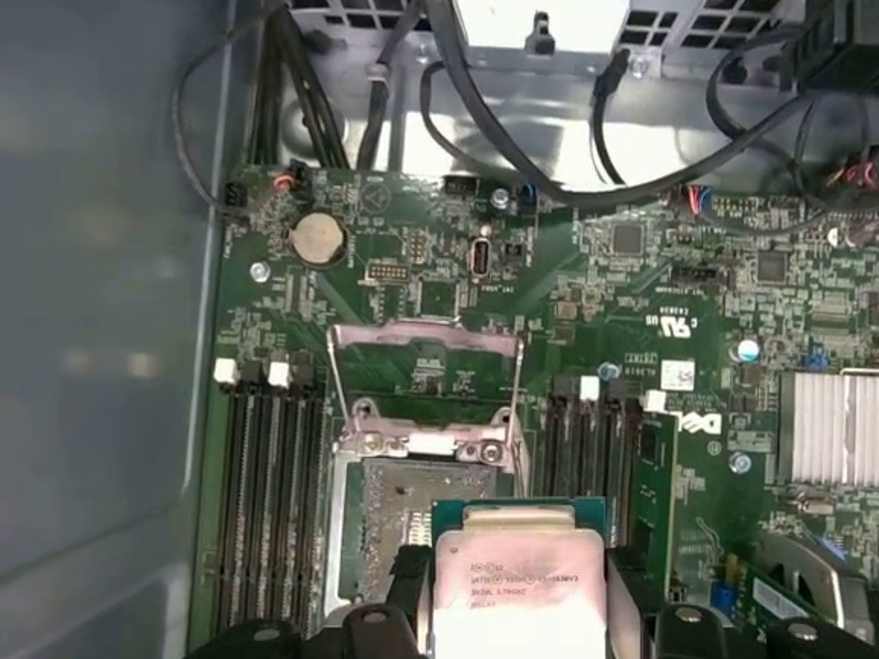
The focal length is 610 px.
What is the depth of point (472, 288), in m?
0.24
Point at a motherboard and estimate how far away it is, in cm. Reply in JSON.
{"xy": [444, 337], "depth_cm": 24.0}
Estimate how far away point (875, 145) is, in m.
0.23
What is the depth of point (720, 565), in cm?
23.3
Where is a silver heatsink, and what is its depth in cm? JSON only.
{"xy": [843, 420], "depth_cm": 22.5}
